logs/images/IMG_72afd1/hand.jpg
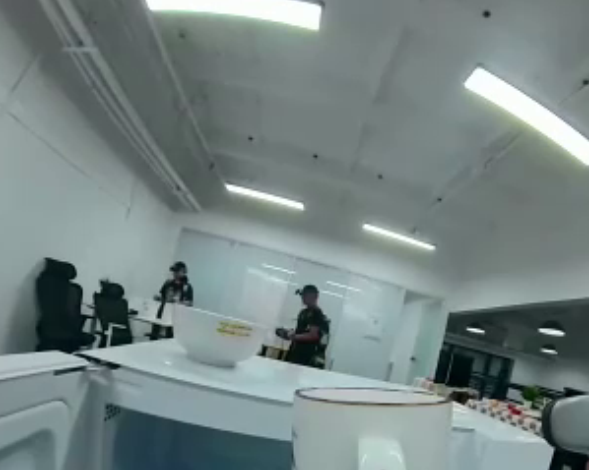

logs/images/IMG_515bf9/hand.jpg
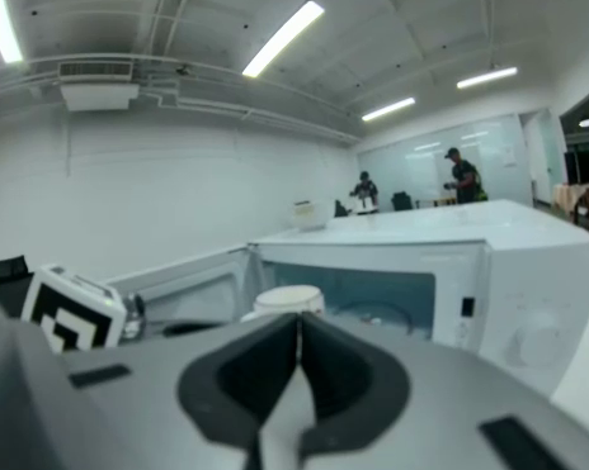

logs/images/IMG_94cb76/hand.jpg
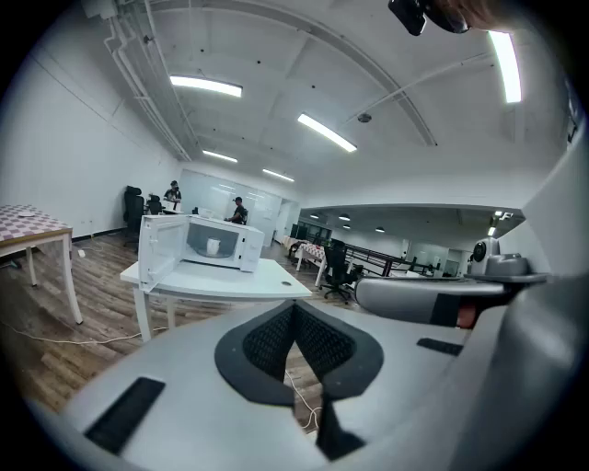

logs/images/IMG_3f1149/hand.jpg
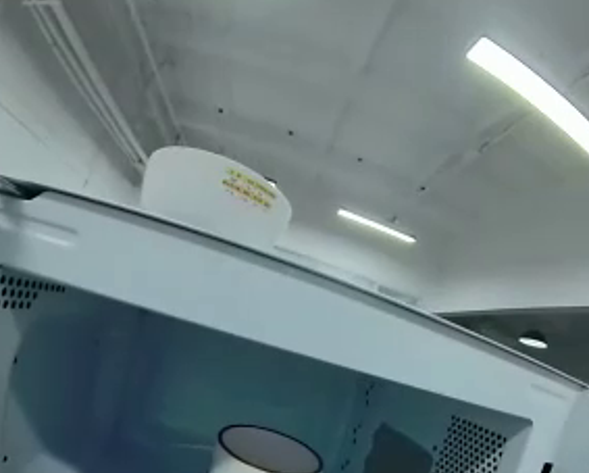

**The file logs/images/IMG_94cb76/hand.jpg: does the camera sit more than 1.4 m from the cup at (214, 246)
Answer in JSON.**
{"answer": false}

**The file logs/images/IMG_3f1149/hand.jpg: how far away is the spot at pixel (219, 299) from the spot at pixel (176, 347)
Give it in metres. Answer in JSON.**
{"answer_m": 0.27}

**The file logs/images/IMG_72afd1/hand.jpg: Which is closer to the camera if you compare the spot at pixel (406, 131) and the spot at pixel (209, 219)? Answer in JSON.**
{"answer": "spot at pixel (406, 131)"}

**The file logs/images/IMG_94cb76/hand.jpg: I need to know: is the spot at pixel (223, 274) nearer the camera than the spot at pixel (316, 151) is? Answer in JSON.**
{"answer": true}

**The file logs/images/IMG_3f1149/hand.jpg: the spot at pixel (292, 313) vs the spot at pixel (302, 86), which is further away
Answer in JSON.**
{"answer": "spot at pixel (302, 86)"}

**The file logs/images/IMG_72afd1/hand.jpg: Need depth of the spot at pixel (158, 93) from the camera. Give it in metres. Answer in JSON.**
{"answer_m": 3.88}

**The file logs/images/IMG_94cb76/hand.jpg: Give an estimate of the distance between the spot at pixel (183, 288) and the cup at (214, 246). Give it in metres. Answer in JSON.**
{"answer_m": 0.34}

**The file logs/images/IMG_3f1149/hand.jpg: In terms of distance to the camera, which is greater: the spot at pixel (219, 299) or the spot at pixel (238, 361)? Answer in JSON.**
{"answer": "spot at pixel (238, 361)"}

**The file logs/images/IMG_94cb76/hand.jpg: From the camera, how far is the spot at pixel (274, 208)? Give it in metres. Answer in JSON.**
{"answer_m": 5.93}

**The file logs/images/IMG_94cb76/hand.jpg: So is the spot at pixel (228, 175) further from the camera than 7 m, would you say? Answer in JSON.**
{"answer": false}

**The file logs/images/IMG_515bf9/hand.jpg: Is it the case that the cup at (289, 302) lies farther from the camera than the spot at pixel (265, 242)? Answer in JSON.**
{"answer": false}

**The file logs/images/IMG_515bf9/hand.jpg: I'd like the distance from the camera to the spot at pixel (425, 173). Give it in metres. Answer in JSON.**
{"answer_m": 4.02}

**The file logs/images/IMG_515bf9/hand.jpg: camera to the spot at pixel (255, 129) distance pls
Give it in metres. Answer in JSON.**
{"answer_m": 3.40}

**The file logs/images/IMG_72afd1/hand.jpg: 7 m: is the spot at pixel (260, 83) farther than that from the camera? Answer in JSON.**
{"answer": false}

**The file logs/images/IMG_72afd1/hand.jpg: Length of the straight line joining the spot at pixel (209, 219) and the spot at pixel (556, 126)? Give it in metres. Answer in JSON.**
{"answer_m": 5.45}

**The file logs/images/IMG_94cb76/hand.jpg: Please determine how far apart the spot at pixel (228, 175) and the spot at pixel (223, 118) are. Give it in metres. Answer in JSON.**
{"answer_m": 2.35}

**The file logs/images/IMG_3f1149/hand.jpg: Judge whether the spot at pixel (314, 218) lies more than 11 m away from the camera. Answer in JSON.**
{"answer": false}

